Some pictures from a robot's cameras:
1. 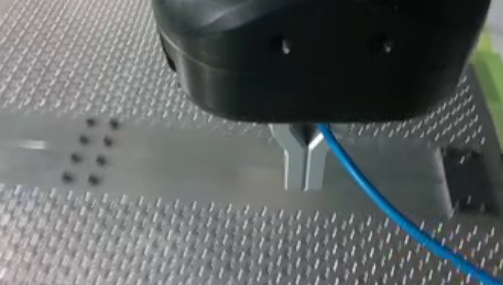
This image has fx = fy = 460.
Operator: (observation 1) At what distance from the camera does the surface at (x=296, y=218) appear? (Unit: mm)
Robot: 501 millimetres.
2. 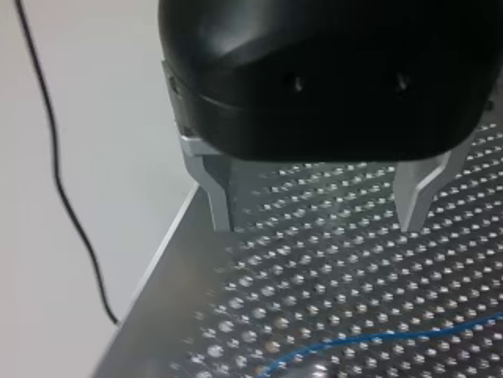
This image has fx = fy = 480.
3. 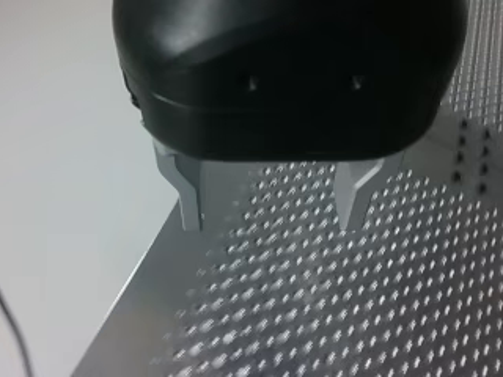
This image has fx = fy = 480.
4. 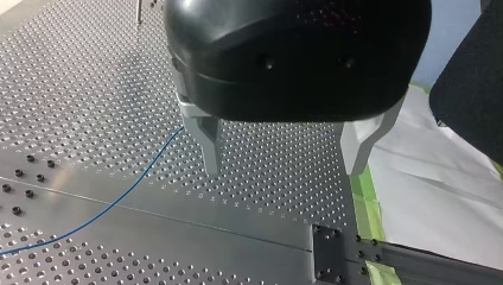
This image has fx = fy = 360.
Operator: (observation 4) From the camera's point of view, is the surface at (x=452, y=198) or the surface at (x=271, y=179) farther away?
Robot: The surface at (x=452, y=198) is the more distant one.
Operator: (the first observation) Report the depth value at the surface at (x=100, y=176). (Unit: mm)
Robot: Depth: 528 millimetres.
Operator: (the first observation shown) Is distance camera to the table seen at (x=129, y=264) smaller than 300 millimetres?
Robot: nope
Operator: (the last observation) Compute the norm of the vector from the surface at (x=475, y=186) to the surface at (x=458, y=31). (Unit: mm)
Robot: They're about 643 millimetres apart.
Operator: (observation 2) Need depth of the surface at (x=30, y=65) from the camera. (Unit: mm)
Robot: 442 millimetres from the camera.
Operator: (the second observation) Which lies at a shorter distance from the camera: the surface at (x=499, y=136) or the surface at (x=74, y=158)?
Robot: The surface at (x=74, y=158) is closer to the camera.
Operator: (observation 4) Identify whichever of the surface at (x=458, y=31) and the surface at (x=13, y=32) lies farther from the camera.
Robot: That's the surface at (x=458, y=31).
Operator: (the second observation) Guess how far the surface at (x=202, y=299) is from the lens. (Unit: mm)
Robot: The depth is 371 millimetres.
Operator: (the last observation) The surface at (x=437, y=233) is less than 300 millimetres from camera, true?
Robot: nope
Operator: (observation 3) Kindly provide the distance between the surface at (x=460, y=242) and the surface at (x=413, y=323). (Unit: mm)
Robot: I get 108 millimetres.
